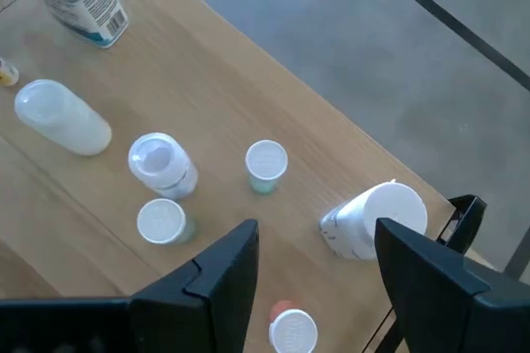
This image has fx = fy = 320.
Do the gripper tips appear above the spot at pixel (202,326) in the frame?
yes

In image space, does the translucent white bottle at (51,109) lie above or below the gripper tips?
above

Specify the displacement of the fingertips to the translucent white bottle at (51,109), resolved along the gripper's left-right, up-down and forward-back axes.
left 157 millimeters, up 27 millimeters, forward 97 millimeters

